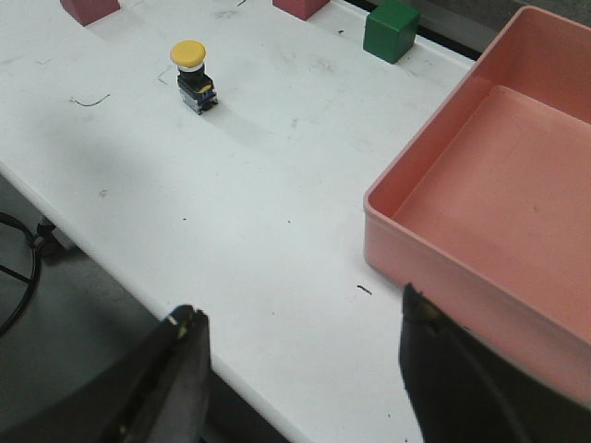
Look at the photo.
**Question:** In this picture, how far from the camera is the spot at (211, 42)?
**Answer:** Roughly 60.9 cm

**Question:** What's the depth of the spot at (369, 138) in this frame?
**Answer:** Roughly 51.7 cm

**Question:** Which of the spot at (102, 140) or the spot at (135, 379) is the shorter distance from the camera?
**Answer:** The spot at (135, 379)

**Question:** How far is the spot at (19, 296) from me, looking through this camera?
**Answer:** Roughly 122.8 cm

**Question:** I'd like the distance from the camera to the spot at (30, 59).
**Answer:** Roughly 59.3 cm

